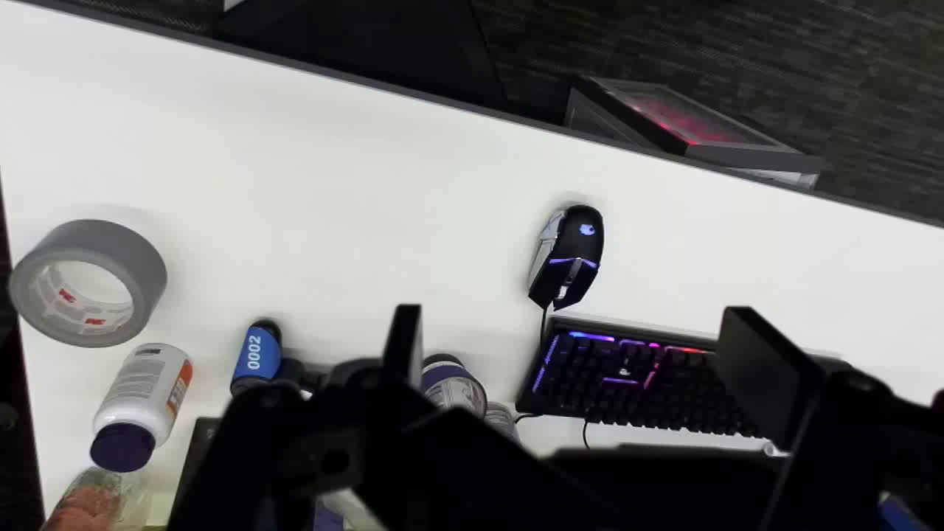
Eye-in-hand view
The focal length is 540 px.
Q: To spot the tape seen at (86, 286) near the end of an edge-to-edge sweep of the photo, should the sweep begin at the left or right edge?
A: right
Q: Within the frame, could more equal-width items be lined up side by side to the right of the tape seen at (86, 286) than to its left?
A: yes
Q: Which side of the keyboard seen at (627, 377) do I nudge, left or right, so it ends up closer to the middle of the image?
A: right
